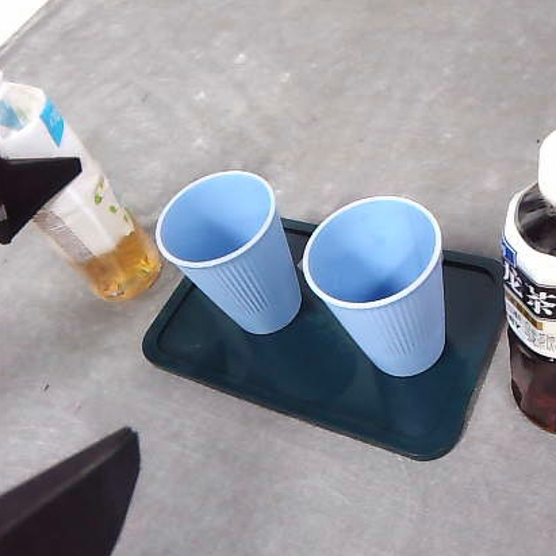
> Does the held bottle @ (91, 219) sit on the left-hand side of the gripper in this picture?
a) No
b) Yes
b
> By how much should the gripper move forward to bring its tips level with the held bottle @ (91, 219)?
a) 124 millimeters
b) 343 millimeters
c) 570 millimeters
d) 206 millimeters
b
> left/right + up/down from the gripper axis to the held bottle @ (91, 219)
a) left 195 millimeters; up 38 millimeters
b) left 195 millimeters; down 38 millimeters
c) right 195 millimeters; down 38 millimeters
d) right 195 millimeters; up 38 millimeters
b
